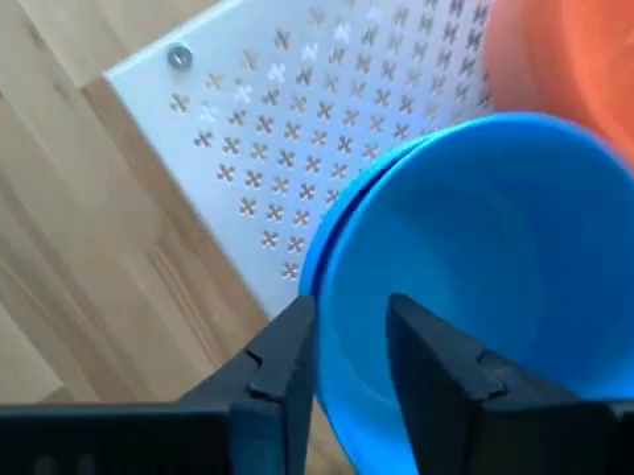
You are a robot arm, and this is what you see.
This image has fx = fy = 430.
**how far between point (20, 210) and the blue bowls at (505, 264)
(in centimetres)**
31.9 centimetres

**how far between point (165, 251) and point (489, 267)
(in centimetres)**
24.0 centimetres

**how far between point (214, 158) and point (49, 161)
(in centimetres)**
19.9 centimetres

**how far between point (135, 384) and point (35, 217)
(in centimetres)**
14.7 centimetres

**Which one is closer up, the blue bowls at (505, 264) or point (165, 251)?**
The blue bowls at (505, 264)

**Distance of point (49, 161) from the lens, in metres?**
0.305 metres

